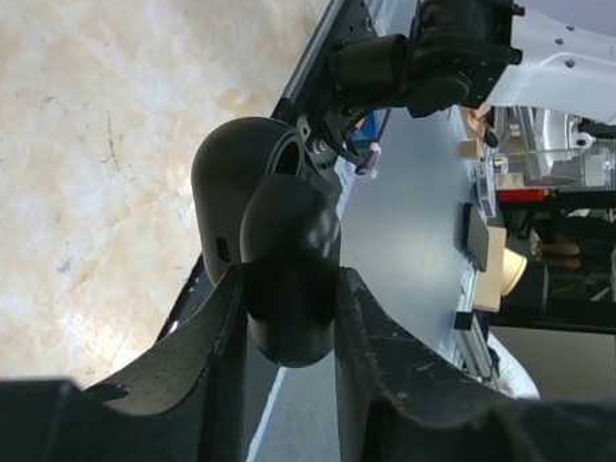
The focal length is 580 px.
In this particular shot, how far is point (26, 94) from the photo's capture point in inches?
10.13

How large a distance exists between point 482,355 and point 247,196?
0.823 metres

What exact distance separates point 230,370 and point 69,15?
0.243 m

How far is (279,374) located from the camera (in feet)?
1.444

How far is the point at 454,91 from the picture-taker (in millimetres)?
445

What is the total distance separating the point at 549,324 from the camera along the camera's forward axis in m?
4.270

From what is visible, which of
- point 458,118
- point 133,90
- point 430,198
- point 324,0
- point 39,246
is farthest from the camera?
point 458,118

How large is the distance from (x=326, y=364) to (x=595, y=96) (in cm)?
30.3

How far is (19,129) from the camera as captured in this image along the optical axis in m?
0.254

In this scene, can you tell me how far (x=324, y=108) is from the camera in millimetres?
487

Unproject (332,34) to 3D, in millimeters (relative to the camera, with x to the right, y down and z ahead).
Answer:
(21, -176, 512)

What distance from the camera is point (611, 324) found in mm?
4109

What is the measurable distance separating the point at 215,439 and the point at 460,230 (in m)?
0.855

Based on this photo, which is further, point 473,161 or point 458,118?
point 473,161

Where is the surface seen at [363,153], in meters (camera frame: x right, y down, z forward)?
(0.054, -0.077, 0.574)

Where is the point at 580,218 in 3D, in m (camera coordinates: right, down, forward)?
(2.459, -0.119, 5.280)

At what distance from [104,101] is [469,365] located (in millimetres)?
761

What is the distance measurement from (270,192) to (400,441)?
0.244 feet

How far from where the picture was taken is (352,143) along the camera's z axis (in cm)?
54.7

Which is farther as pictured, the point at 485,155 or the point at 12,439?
the point at 485,155

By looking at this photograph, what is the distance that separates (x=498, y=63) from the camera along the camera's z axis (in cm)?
41.7

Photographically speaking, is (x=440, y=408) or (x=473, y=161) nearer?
(x=440, y=408)

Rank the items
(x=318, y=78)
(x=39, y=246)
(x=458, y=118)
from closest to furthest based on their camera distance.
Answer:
1. (x=39, y=246)
2. (x=318, y=78)
3. (x=458, y=118)
